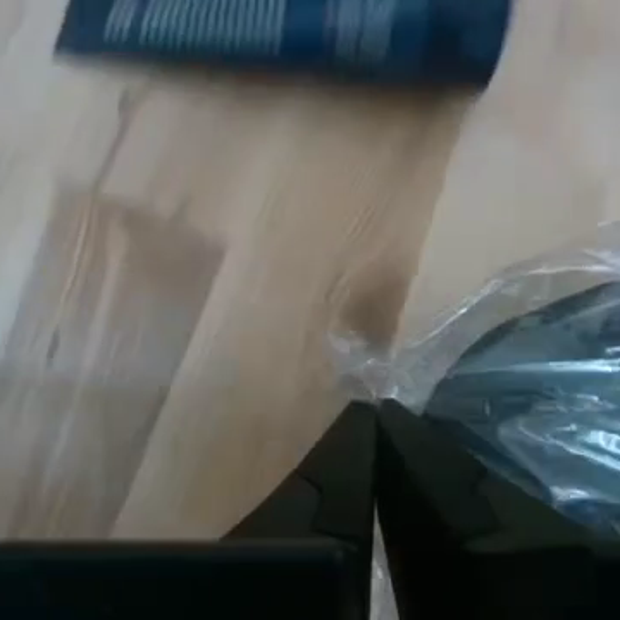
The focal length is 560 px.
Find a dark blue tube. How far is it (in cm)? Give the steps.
Pixel: (365, 40)
Edge pixels: (59, 42), (502, 42)
Apparent span = 502 − 59 = 443 px
Real span ≈ 11.0 cm
Distance = focal length × real span ÷ apparent span = 560 × 11.0 ÷ 443 = 13.9 cm
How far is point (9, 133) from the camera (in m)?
0.134
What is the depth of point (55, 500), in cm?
12.1
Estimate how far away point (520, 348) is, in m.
0.139
